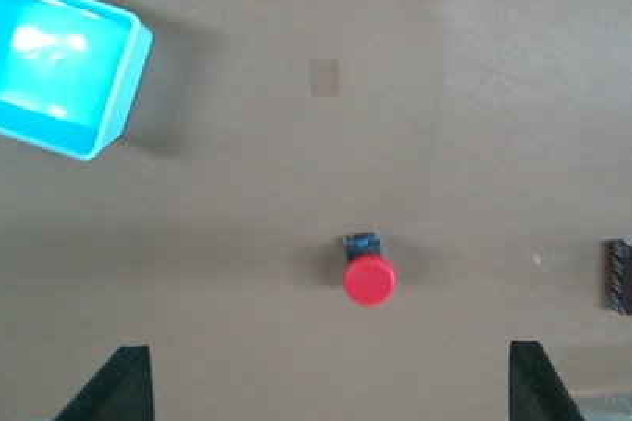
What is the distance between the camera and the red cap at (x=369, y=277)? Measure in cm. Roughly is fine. 45 centimeters
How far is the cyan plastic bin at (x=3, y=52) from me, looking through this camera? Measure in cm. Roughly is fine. 48 centimeters
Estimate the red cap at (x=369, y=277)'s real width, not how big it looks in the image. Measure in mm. 37 millimeters
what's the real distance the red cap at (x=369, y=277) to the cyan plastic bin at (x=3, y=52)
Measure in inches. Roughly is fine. 13 inches
